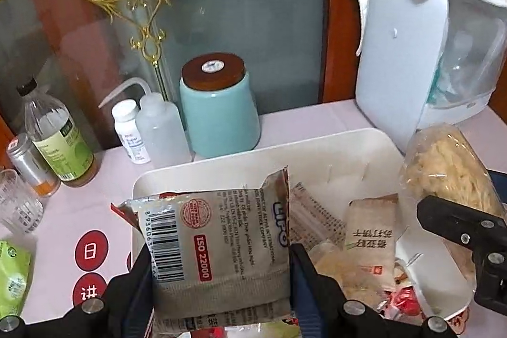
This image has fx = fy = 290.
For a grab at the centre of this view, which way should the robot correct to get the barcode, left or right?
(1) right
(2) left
2
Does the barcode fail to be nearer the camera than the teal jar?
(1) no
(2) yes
1
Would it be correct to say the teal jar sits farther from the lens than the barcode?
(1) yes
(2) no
1
